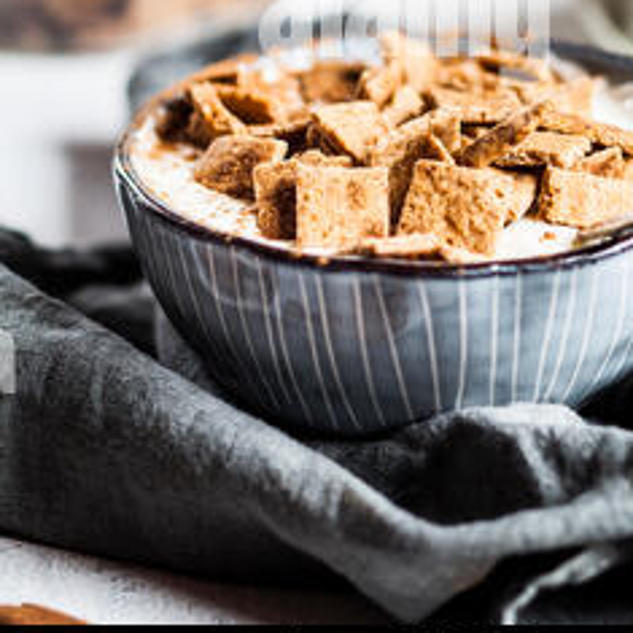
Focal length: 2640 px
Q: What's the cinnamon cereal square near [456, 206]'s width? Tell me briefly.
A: Roughly 22 mm.
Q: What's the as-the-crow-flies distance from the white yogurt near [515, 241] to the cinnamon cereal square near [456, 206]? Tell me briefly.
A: Approximately 16 mm.
